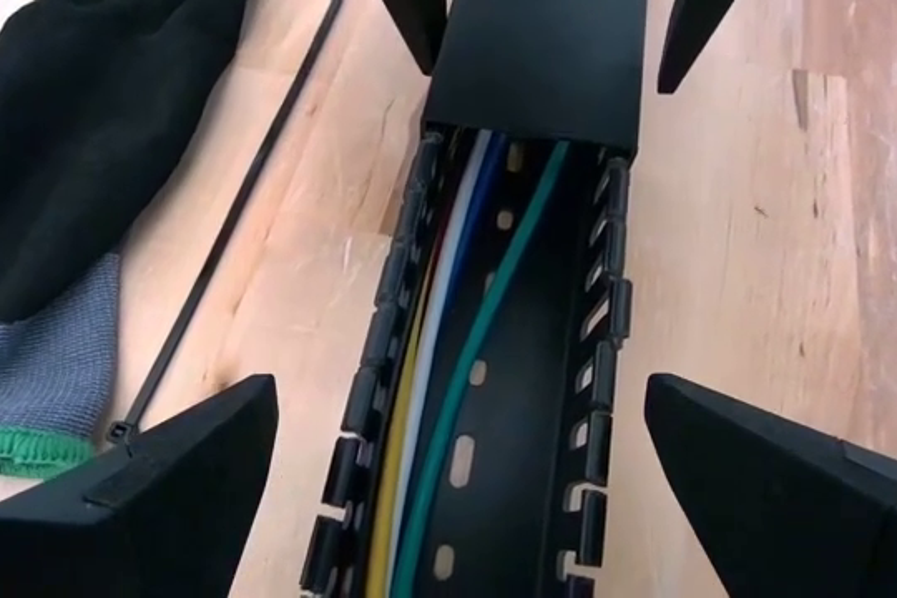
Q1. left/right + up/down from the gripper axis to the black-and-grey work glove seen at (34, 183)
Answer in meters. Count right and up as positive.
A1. -0.133, 0.034

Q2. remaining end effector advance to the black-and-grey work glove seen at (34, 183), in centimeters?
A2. 7.6

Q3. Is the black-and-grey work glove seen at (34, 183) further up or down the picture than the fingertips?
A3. up

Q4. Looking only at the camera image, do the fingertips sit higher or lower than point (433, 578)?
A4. higher

